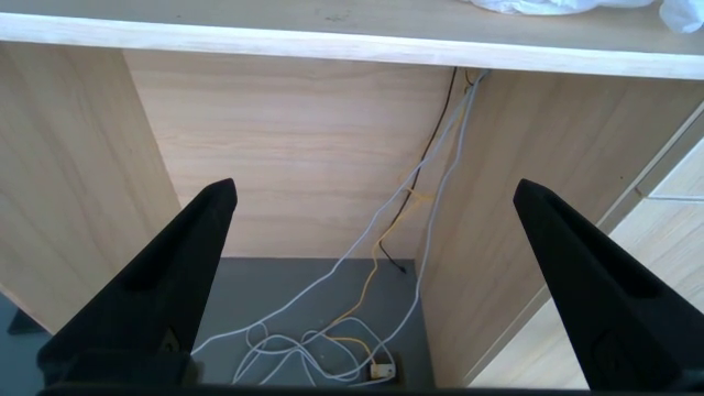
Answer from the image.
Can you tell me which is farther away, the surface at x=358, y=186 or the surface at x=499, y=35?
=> The surface at x=358, y=186 is further.
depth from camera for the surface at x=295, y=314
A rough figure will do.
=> Looks like 1123 mm.
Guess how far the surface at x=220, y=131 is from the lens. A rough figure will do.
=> It's 871 mm away.
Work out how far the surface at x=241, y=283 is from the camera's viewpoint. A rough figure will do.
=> Close to 1178 mm.
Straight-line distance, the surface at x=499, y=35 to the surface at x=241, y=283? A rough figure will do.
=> They're about 1088 mm apart.
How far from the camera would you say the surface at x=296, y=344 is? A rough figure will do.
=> That's 1068 mm.
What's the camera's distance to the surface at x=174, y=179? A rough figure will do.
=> Roughly 969 mm.
